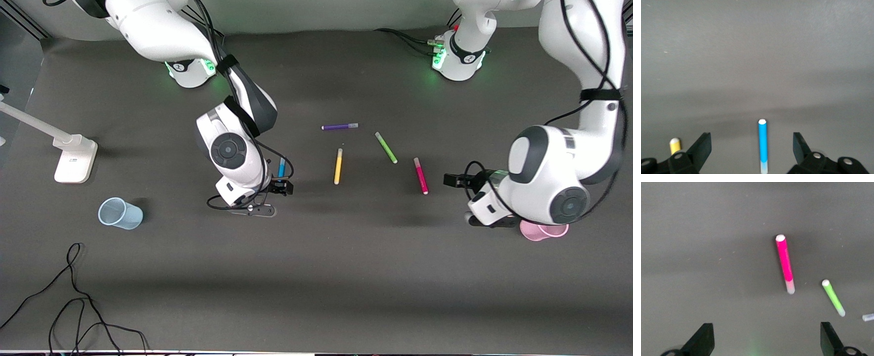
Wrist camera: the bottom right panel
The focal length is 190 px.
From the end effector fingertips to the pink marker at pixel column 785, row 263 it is 181mm.
